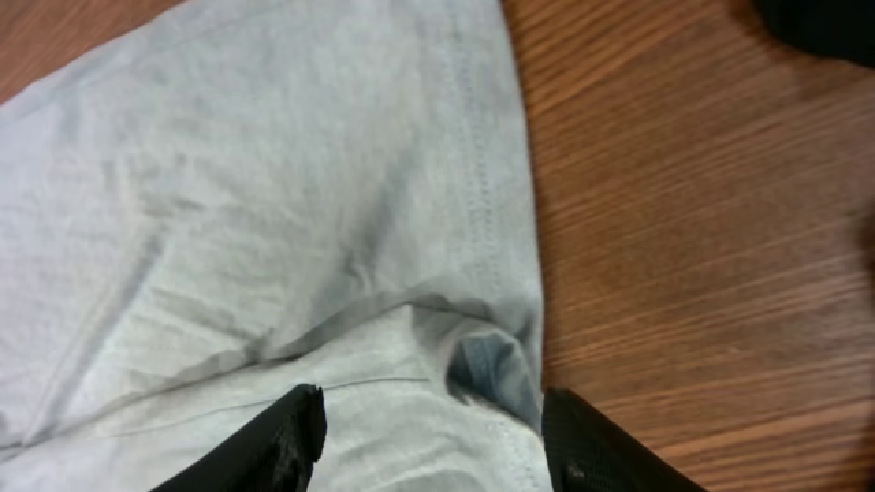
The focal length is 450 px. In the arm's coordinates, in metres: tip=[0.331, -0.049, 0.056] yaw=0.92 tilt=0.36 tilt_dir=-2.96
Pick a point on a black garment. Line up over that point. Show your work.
Black garment: at (825, 26)
Going straight down, the gripper lands at: (486, 307)
Gap right in the picture ≈ 0.087 m
Gap up in the picture ≈ 0.087 m
Picture right, in the arm's axes = (cos(yaw), sin(yaw)) = (cos(0.92), sin(0.92)) = (0.606, 0.796)
Picture up, in the arm's axes = (-sin(yaw), cos(yaw)) = (-0.796, 0.606)
Move = gap right · picture right + gap up · picture up = 0.087 · (0.606, 0.796) + 0.087 · (-0.796, 0.606) = (-0.017, 0.122) m
New position = tip + move = (0.331, -0.049) + (-0.017, 0.122) = (0.314, 0.073) m
Distance to move = √((-0.017)² + 0.122²) = 0.123 m
Lined up to begin with (within 0.02 m)? 0.123 ≥ 0.02, so no
